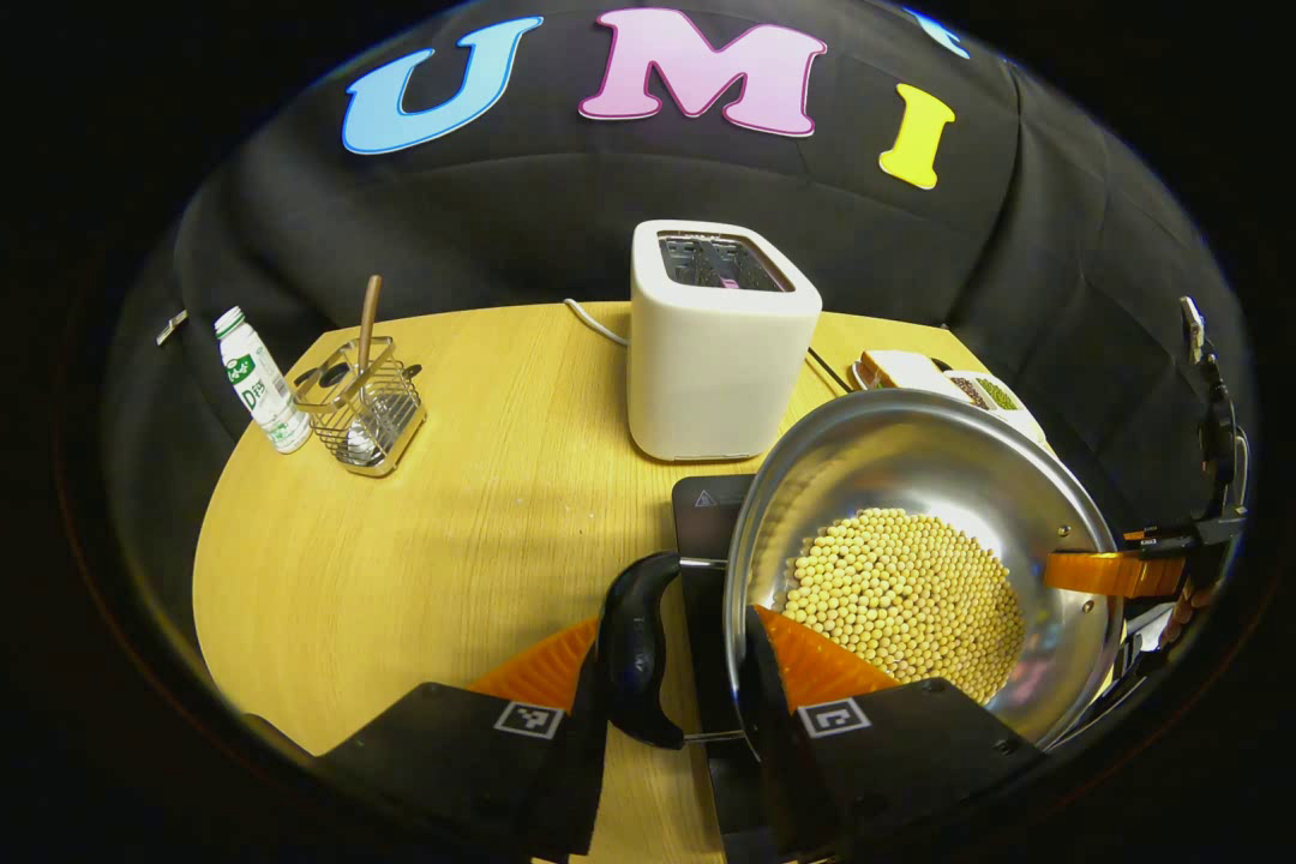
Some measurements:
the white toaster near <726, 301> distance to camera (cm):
21.0
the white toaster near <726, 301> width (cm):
11.5
